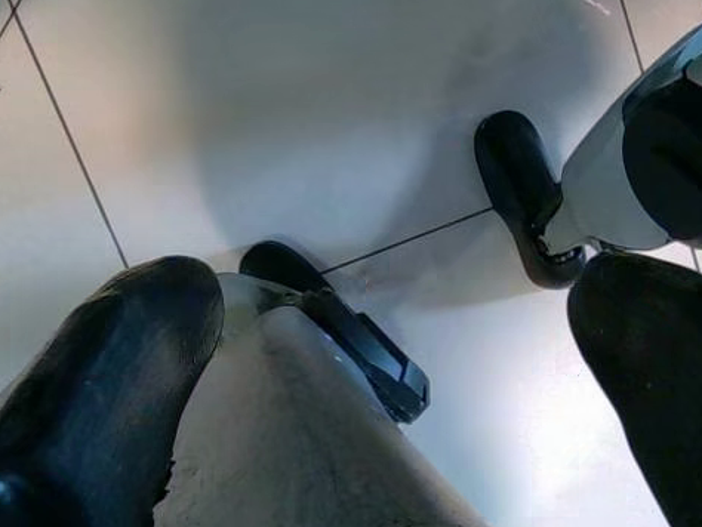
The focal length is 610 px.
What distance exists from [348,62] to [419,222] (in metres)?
0.172

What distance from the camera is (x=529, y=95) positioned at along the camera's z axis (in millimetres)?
601

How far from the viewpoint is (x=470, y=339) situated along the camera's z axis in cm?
64.5

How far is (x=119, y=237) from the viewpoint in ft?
1.922

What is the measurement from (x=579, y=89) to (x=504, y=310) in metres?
0.237

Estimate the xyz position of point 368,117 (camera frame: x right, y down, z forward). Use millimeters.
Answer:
(17, -144, 594)

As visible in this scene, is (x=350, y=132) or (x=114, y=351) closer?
(x=114, y=351)

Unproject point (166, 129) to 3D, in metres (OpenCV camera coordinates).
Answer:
(-0.177, -0.129, 0.577)

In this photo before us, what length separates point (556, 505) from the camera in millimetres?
659

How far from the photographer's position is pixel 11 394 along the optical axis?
6.3 cm

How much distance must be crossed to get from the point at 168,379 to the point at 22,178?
0.579 metres

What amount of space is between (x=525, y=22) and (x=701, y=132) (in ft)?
1.187

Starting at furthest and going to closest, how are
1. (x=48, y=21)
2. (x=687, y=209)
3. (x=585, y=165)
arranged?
1. (x=48, y=21)
2. (x=585, y=165)
3. (x=687, y=209)

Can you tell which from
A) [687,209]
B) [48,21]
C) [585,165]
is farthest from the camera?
[48,21]

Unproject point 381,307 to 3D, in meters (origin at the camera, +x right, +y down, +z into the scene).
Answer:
(0.032, 0.045, 0.636)

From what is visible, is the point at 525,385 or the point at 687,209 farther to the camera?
the point at 525,385

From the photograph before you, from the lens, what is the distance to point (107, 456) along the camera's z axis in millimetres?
66

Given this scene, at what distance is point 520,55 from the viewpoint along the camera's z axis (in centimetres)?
59.7

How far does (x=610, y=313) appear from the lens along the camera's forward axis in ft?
0.306

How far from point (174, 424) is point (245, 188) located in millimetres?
522

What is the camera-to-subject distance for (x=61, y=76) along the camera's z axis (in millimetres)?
564

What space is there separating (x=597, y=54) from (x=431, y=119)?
6.98 inches

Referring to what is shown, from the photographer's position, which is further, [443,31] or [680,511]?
[443,31]
